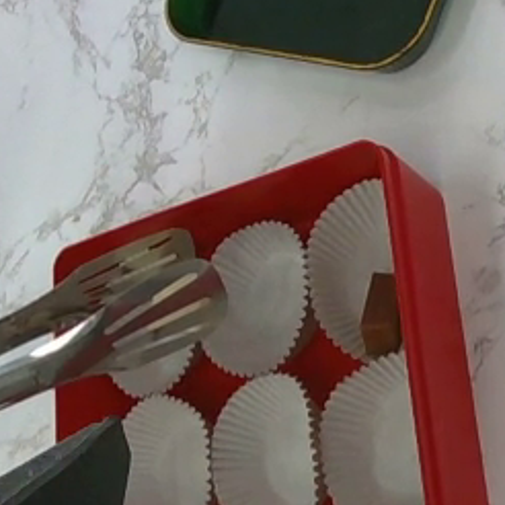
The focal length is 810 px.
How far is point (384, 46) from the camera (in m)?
0.422
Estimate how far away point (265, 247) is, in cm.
41.1
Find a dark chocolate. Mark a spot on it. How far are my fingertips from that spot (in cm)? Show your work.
Where the fingertips would meet: pixel (344, 443), depth ~ 14.9 cm
Dark chocolate: pixel (380, 315), depth ~ 37.5 cm
Forward = object depth - fingertip depth = 37.5 - 14.9 = 22.6 cm
Right of the fingertips ~ 1.4 cm
Down from the fingertips ~ -2.8 cm
Total distance = sqrt(forward**2 + right**2 + down**2) = sqrt(22.6**2 + 1.4**2 + (-2.8)**2) = 22.8 cm
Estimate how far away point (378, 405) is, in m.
0.369
